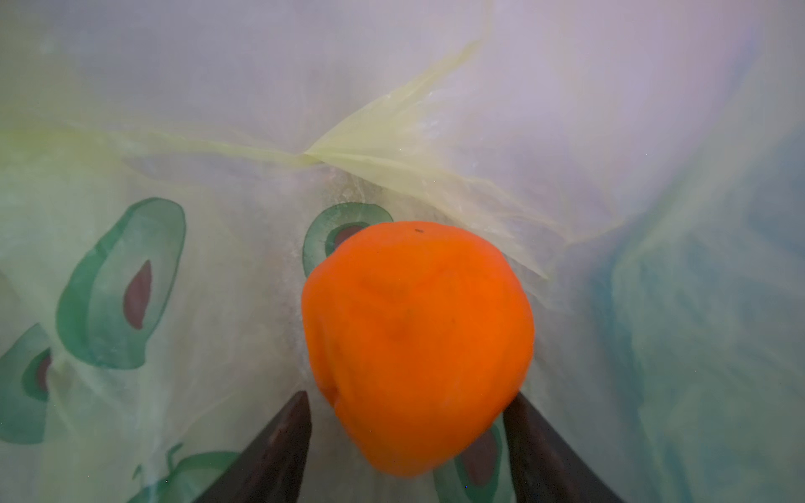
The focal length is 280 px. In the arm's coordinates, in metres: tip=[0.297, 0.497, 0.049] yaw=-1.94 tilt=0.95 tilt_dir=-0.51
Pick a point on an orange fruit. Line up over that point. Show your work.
Orange fruit: pixel (413, 339)
Where the gripper would land: (401, 406)
Offset right in the image ≈ -0.003 m
Offset up in the image ≈ 0.015 m
Image right, in the arm's axes = (cos(yaw), sin(yaw)) = (cos(-1.94), sin(-1.94)) = (-0.361, -0.933)
Image up, in the arm's axes = (-sin(yaw), cos(yaw)) = (0.933, -0.361)
Move = offset right × image right + offset up × image up = -0.003 × (-0.361, -0.933) + 0.015 × (0.933, -0.361) = (0.015, -0.003) m
New position = tip + move = (0.297, 0.497) + (0.015, -0.003) = (0.312, 0.494) m
Length of the move = √(0.015² + (-0.003)²) = 0.015 m
Lined up already (within 0.02 m)? 0.015 < 0.02, so yes
